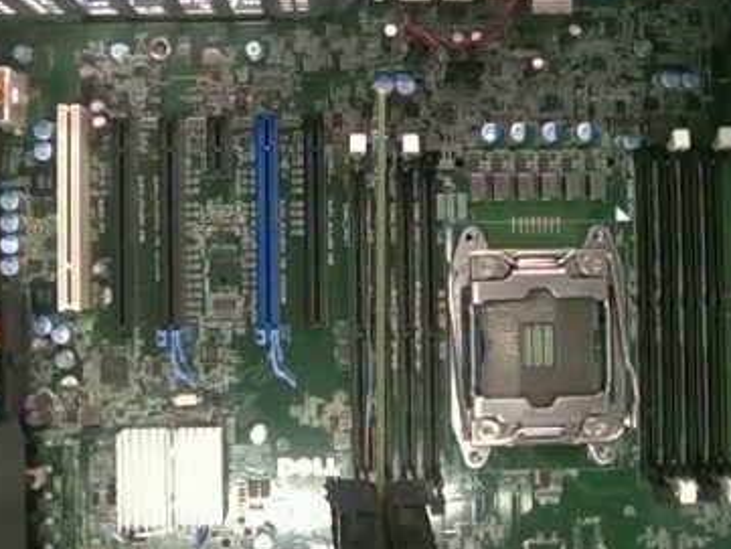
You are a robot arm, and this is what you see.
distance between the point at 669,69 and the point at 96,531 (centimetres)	32.0
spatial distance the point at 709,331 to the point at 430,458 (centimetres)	13.4
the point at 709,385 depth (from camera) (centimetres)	35.6
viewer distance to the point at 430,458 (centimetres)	35.1
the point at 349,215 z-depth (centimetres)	34.5
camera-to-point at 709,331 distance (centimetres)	35.5
